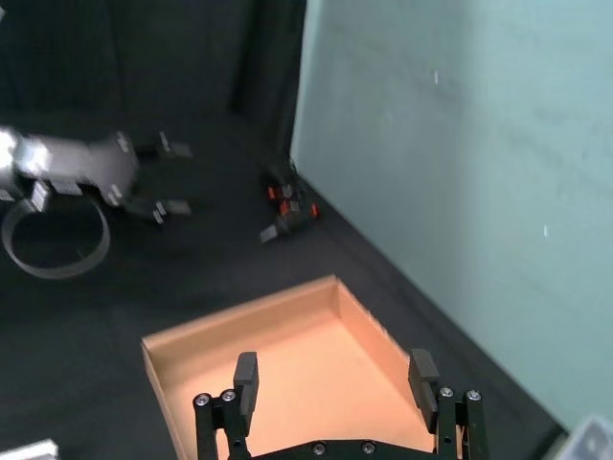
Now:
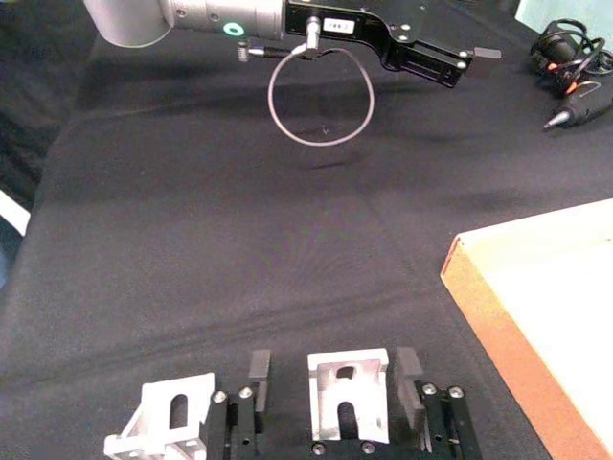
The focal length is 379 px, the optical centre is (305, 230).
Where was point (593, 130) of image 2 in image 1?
[294, 238]
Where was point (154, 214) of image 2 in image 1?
out of view
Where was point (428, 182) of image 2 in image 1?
[158, 291]
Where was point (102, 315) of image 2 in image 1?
out of view
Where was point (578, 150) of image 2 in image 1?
[279, 255]
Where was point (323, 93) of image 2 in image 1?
[86, 214]
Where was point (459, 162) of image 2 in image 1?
[188, 271]
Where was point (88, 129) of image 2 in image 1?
out of view
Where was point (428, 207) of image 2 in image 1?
[153, 312]
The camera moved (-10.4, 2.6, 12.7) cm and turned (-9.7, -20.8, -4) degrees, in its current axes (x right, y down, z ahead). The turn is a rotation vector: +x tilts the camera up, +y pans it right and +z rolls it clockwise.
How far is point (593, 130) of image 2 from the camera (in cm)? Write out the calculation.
Match in image 1: (294, 238)
Lens distortion: small
Without the rotation = (294, 238) rotated by (9.7, 20.8, 4) degrees = (439, 176)
Shift in x = 439 − 593 = -154 px
Pixels from centre = 439 − 305 = 134 px
Depth = (focal length × move right − pixels from centre × move ahead) ÷ shift = (379 × (-10.4) − 134 × 12.7) ÷ (-154) = (-3941.6 − 1701.8) ÷ (-154) = -5643.4 ÷ (-154) = 36.6 cm
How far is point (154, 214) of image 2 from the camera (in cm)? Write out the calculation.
Match in image 1: out of view, so can't triangulate
Estimated depth ≈ 27.8 cm
